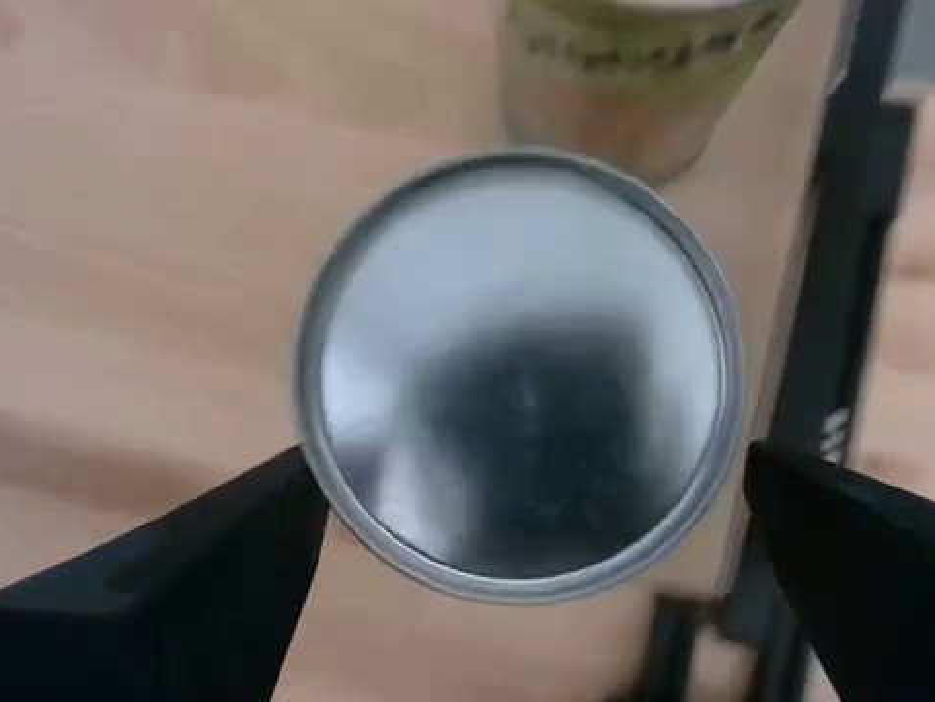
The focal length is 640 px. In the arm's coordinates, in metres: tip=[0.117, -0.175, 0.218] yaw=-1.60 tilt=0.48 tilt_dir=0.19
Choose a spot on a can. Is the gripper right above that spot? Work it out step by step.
Can: pixel (521, 361)
Going straight down, the gripper lands at: (550, 462)
Offset right in the picture ≈ -0.003 m
Offset up in the picture ≈ 0.016 m
Picture right, in the arm's axes = (cos(yaw), sin(yaw)) = (cos(-1.60), sin(-1.60)) = (-0.029, -1.000)
Picture up, in the arm's axes = (-sin(yaw), cos(yaw)) = (1.000, -0.029)
Move = offset right × picture right + offset up × picture up = -0.003 × (-0.029, -1.000) + 0.016 × (1.000, -0.029) = (0.016, 0.003) m
Goal = tip + move = (0.117, -0.175) + (0.016, 0.003) = (0.133, -0.172) m
Distance to move = √(0.016² + 0.003²) = 0.016 m
Lined up (within 0.02 m)? 0.016 < 0.02, so yes
